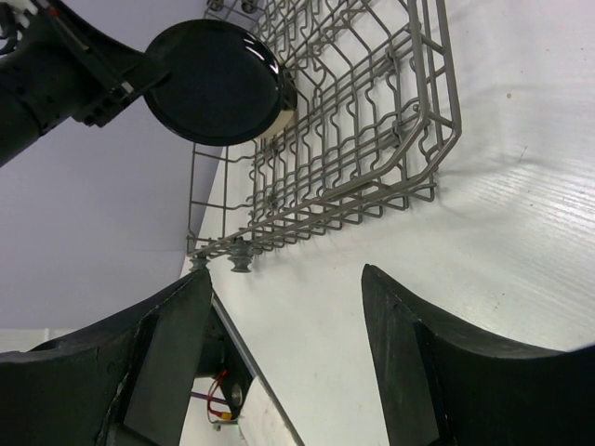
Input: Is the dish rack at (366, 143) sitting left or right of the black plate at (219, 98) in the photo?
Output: right
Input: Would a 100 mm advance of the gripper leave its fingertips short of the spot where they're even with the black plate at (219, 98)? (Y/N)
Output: Y
